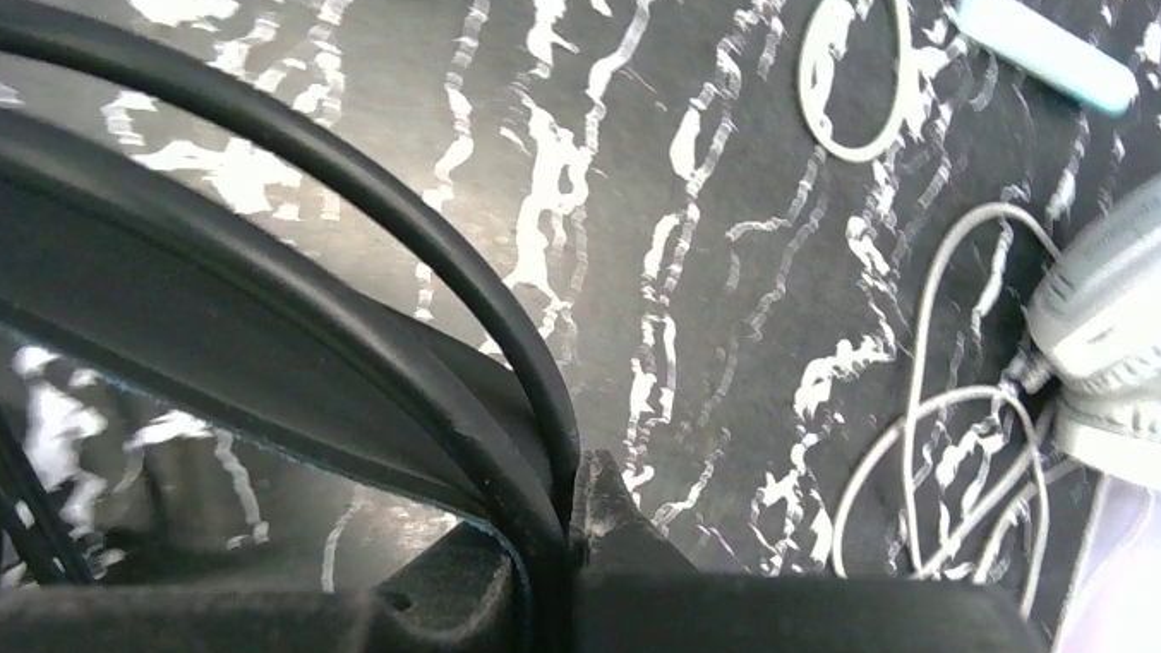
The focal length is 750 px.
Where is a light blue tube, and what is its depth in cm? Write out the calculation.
Pixel: (998, 21)
Opposite edges: (1030, 73), (1059, 27)
Size in the image = √((1059 - 1030)² + (73 - 27)²) = 54 px
Actual size ≈ 2.6 cm
Depth = focal length × actual size / size in the image = 750 × 2.6 / 54 = 36.1 cm
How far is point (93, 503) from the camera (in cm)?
22.8
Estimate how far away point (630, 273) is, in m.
0.297
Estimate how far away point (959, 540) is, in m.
0.404
